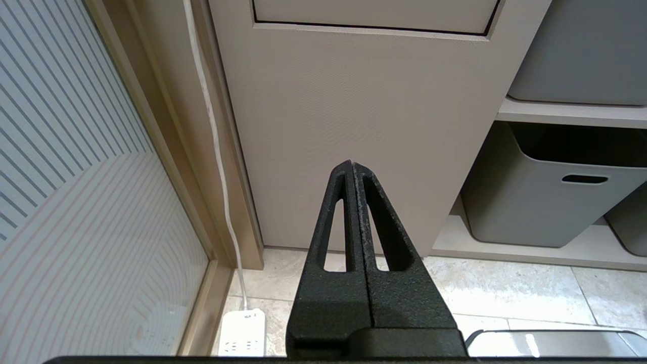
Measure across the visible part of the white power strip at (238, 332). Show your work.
Real size ~ 9.6 cm
Edges: (220, 332), (265, 332)
Apparent size = 265 - 220 = 45 px
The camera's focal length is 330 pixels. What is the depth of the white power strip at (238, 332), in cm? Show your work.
Depth = focal length * real size / apparent size = 330 * 9.6 / 45 = 70.4 cm
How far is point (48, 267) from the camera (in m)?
0.310
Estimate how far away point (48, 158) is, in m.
0.302
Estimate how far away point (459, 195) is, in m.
0.940
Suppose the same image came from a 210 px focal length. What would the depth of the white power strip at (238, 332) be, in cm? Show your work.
Depth = focal length * real size / apparent size = 210 * 9.6 / 45 = 44.8 cm
